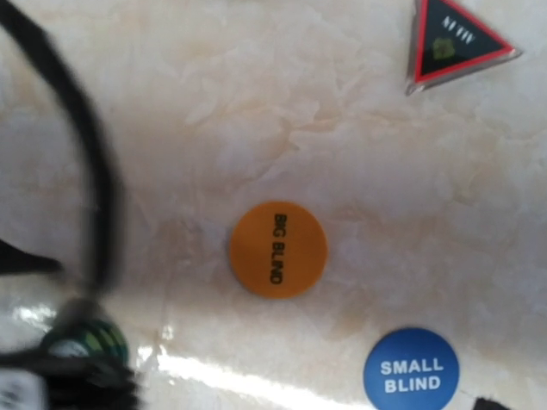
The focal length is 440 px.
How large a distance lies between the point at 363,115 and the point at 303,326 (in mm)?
111

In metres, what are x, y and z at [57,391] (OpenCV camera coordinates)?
(-0.060, 0.052, 0.110)

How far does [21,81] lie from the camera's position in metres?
0.24

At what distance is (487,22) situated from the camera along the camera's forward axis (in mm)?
219

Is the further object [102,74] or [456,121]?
[102,74]

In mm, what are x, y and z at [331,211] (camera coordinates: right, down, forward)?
(29, 3, 218)

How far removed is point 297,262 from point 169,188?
3.03 inches

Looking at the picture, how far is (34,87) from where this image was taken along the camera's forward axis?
0.789 ft

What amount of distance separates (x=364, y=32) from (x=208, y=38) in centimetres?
8.5

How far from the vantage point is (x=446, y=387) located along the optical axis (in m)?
0.20

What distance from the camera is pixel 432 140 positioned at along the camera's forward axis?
0.22m

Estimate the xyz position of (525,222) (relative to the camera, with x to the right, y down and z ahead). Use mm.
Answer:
(130, 9, 209)

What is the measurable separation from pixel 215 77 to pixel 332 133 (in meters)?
0.07

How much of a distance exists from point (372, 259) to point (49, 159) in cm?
18.6

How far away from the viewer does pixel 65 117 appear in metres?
0.24

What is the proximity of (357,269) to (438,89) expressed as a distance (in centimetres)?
10.3

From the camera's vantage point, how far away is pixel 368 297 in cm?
21.3

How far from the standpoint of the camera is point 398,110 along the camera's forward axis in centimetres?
22.0

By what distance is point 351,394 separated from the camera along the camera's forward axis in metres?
0.21

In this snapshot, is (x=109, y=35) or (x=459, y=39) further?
(x=109, y=35)
